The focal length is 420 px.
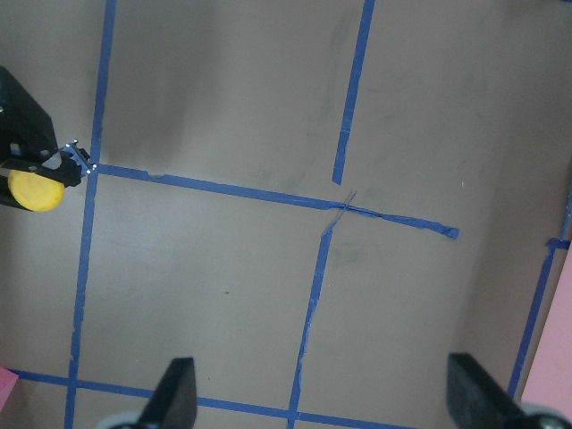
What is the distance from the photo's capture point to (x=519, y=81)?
0.41 metres

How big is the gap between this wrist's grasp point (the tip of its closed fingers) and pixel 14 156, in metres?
0.27

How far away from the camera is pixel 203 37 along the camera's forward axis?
1.304 feet

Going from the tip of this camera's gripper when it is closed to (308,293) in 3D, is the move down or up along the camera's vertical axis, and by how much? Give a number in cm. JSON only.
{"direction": "down", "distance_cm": 2.4}

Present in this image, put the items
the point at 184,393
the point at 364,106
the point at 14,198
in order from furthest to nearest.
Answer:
1. the point at 364,106
2. the point at 14,198
3. the point at 184,393

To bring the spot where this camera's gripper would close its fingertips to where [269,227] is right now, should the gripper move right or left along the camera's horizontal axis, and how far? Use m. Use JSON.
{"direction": "left", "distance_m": 0.030}

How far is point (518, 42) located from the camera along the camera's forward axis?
0.40 meters

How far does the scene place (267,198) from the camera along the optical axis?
0.42 m

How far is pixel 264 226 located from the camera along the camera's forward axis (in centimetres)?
42.7

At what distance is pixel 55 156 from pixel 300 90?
22.4 centimetres

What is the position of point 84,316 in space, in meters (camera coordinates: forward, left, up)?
(0.439, 0.215, -0.107)

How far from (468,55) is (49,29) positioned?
405 millimetres

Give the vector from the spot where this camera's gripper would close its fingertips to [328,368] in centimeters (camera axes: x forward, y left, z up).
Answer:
(29.2, -3.3, -10.9)

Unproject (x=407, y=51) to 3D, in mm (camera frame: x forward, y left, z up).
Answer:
(402, -117, 160)

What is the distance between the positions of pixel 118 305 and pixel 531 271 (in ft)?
1.44

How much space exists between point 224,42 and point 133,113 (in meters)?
0.11

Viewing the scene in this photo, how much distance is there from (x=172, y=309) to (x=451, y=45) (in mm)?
388

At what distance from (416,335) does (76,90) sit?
430 mm

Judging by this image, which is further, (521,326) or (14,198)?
(521,326)

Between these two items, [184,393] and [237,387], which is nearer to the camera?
[184,393]

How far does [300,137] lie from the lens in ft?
1.36

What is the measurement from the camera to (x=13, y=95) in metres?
0.27

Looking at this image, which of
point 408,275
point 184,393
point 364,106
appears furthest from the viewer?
point 408,275

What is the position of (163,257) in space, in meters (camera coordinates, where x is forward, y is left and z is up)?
(0.430, 0.128, -0.043)

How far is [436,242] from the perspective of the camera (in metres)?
0.43

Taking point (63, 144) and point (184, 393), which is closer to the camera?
point (184, 393)

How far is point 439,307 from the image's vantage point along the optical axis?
0.44 metres
